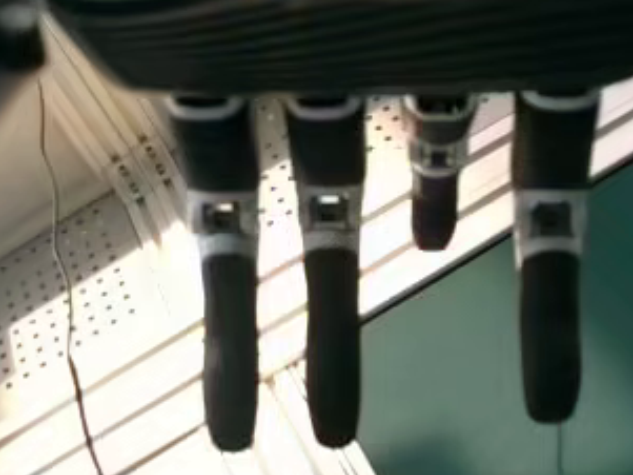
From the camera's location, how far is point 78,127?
0.861 m

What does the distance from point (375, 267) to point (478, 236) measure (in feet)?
0.336

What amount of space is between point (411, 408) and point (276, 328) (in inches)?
5.94

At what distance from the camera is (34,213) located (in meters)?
0.903

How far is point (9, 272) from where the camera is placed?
0.898 meters

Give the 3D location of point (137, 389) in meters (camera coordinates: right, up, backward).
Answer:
(-0.171, -0.143, -0.733)

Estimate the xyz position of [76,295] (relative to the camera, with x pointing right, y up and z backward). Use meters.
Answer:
(-0.260, -0.060, -0.837)

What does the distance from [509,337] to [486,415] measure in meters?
0.077

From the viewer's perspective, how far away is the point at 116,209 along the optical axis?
90.6 centimetres

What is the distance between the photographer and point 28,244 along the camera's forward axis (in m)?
0.916

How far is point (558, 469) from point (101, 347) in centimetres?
45.6

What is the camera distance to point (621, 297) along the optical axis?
657 millimetres

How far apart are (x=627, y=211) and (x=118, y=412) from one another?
0.515 metres

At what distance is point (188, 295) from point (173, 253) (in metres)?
0.065

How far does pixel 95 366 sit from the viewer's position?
2.511ft

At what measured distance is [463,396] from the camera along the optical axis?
650 mm

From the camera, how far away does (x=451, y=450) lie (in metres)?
0.624

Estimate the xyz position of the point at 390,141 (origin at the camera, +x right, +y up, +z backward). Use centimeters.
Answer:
(7.8, 10.4, -84.6)
